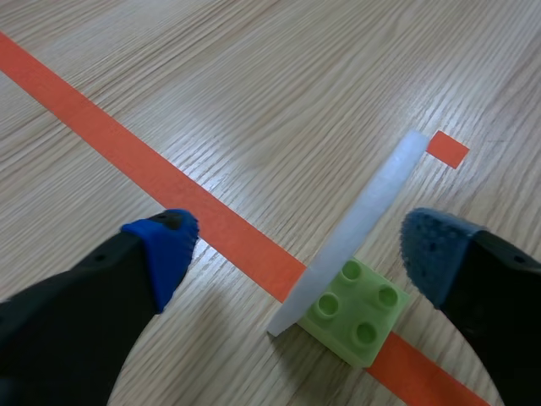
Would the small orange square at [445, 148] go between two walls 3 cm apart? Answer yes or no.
yes
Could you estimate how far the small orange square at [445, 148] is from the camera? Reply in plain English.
18.0 cm from the camera.
